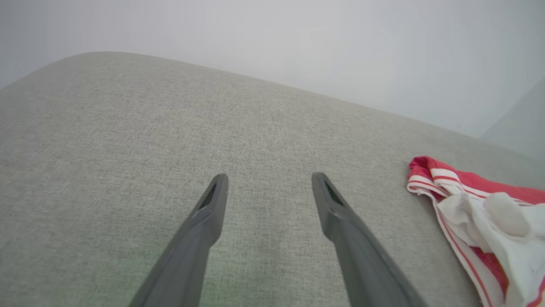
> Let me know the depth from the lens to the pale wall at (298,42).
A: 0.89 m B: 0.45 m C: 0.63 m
B
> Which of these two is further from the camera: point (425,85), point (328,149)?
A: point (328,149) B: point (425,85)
B
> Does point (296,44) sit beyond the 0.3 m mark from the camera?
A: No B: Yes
B
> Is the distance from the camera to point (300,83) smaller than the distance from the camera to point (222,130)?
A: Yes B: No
B
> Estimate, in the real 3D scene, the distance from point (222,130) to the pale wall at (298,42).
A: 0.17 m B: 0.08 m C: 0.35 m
C
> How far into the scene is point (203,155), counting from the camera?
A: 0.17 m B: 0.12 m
A
